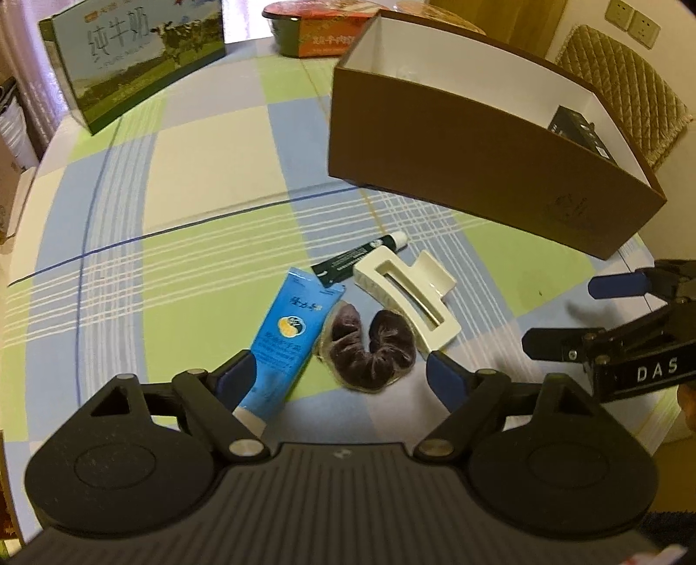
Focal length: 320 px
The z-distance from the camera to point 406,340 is 19.7 cm.
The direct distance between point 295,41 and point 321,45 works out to 4.3 cm.
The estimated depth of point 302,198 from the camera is 28.9 cm.
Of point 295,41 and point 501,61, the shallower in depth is point 501,61.
